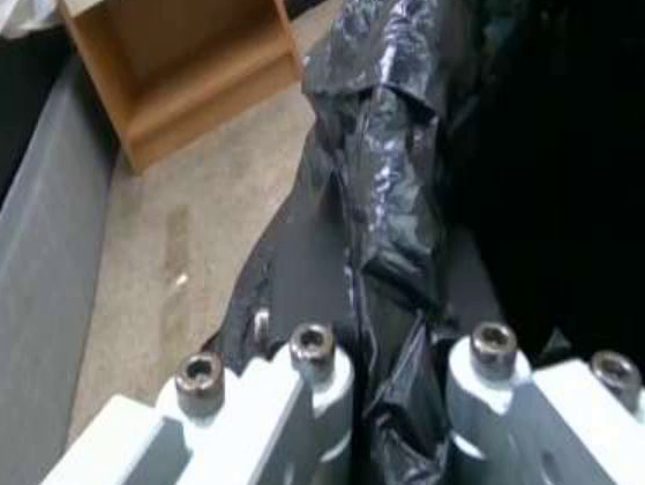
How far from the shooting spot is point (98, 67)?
109.1cm

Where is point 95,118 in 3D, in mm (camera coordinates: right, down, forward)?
(-495, -203, 1202)

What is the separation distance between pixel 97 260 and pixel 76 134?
21.0cm

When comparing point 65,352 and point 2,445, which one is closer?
point 2,445

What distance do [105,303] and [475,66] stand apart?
0.883 m

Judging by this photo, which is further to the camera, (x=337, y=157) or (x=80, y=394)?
(x=80, y=394)

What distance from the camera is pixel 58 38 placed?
1247mm

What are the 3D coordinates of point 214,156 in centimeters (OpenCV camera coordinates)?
(-21.5, -12.8, 110.2)

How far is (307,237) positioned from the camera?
4.44 inches

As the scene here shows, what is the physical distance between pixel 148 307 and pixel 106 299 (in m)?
0.101

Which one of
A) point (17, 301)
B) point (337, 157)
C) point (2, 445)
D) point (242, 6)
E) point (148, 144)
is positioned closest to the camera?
point (337, 157)

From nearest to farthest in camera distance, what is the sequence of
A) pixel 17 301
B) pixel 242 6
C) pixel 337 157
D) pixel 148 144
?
pixel 337 157, pixel 17 301, pixel 148 144, pixel 242 6

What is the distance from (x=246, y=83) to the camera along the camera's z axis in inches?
45.92

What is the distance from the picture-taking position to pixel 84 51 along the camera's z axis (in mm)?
1066

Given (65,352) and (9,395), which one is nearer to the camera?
(9,395)

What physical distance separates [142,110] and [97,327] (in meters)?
0.468

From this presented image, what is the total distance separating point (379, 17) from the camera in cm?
11.2

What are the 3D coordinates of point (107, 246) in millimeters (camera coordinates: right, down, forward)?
(-394, 5, 1021)

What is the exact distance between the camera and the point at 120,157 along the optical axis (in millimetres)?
1251

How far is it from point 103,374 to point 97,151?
1.604ft

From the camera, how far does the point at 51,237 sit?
844mm

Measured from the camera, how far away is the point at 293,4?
1419 millimetres

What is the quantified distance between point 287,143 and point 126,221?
1.081ft
